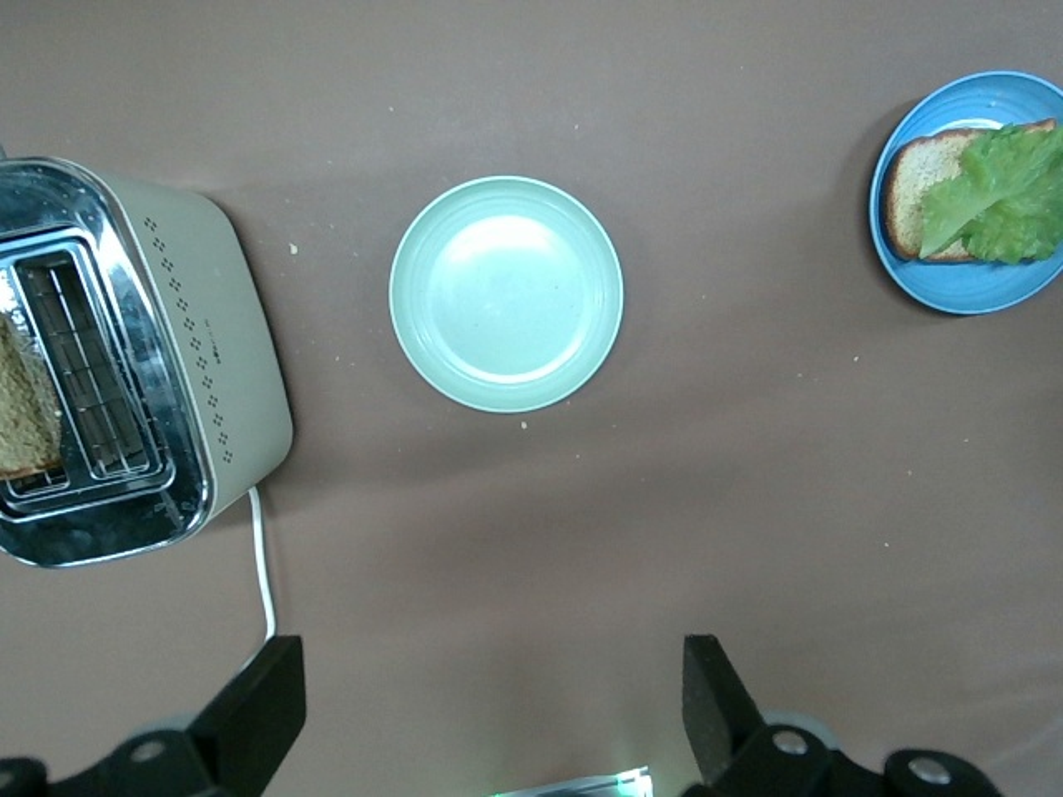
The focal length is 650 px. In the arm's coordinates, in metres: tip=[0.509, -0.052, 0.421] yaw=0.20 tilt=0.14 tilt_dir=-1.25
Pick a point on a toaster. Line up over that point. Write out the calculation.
Toaster: pixel (127, 289)
Going straight down, the gripper lands at: (516, 367)
Offset right in the picture ≈ -0.229 m
Offset up in the picture ≈ 0.083 m
Picture right, in the arm's axes = (cos(yaw), sin(yaw)) = (cos(0.20), sin(0.20)) = (0.980, 0.199)
Picture up, in the arm's axes = (-sin(yaw), cos(yaw)) = (-0.199, 0.980)
Move = offset right × picture right + offset up × picture up = -0.229 × (0.980, 0.199) + 0.083 × (-0.199, 0.980) = (-0.241, 0.036) m
Goal = tip + move = (0.509, -0.052) + (-0.241, 0.036) = (0.268, -0.016) m
Length of the move = √((-0.241)² + 0.036²) = 0.244 m
Already lined up (within 0.02 m)? 0.244 ≥ 0.02, so no
